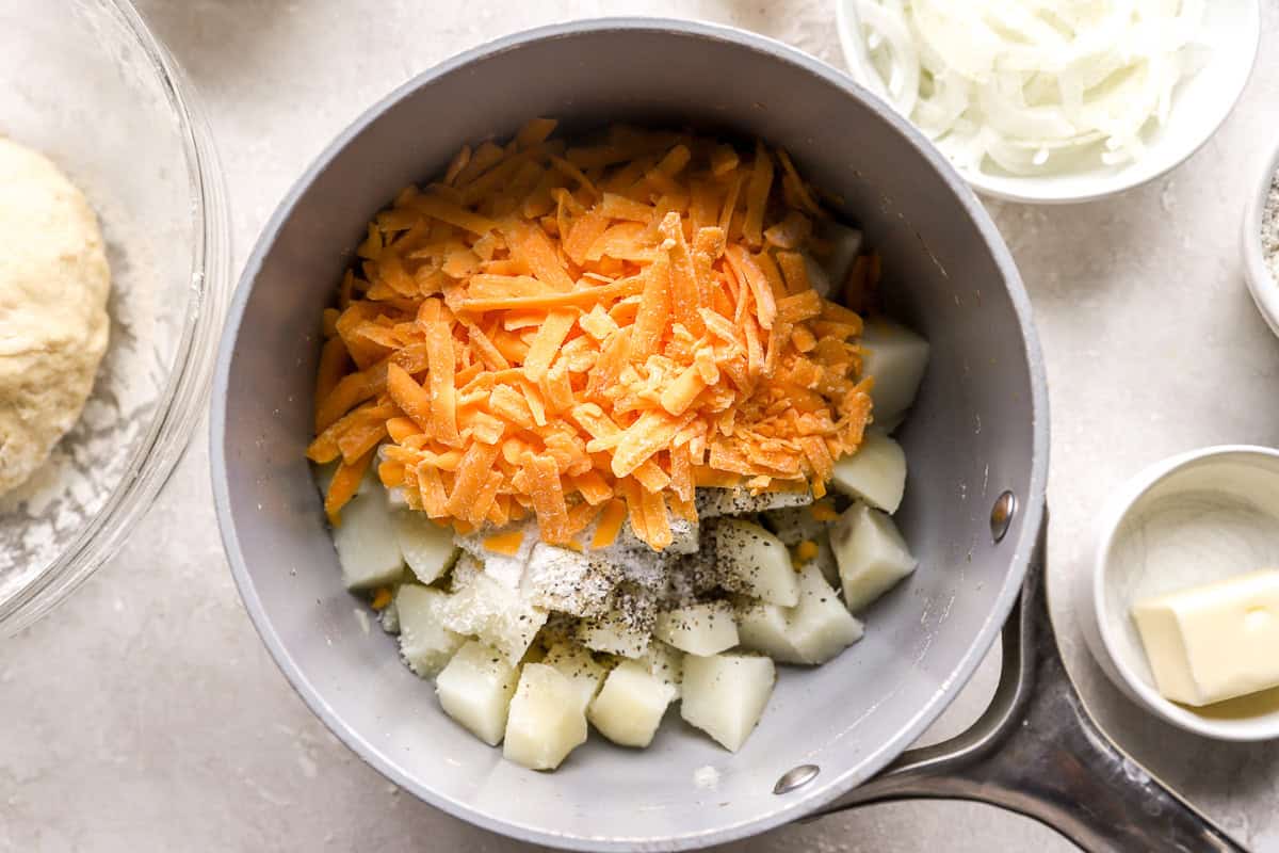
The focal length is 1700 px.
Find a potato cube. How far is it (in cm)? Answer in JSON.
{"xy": [869, 556], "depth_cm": 46.4}
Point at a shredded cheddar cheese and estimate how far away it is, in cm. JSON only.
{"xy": [591, 338], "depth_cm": 44.1}
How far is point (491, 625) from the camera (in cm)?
45.0
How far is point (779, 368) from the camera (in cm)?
44.6
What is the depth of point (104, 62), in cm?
47.8
